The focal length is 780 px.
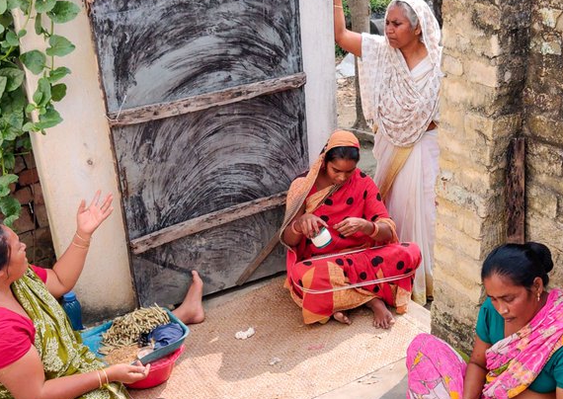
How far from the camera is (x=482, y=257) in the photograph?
12.2ft

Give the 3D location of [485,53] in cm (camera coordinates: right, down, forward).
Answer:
(88, -63, 338)

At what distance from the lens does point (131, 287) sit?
16.4 feet

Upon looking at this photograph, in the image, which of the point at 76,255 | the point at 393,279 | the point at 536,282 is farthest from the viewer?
the point at 393,279

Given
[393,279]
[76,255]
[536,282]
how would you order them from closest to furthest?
[536,282] < [76,255] < [393,279]

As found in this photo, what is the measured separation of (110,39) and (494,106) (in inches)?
85.0

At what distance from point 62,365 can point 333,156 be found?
2025mm

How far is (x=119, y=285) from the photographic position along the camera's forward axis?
4963 mm

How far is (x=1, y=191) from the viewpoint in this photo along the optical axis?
4452mm

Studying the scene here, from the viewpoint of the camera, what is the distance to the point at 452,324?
4061mm

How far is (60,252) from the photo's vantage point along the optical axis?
4.74 m

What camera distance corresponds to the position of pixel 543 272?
3.13 metres

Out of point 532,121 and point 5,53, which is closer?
point 532,121

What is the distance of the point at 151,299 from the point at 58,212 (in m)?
0.84

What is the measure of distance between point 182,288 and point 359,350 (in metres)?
1.29

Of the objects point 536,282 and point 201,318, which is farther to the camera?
point 201,318

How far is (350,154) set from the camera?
15.6 feet

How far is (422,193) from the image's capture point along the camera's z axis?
530 centimetres

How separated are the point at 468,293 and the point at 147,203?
2016 millimetres

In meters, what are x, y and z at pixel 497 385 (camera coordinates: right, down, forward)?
(0.92, 0.79, 3.30)

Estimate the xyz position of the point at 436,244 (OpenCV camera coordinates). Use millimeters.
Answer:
(801, 233, 4036)

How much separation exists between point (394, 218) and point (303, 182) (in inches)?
35.6
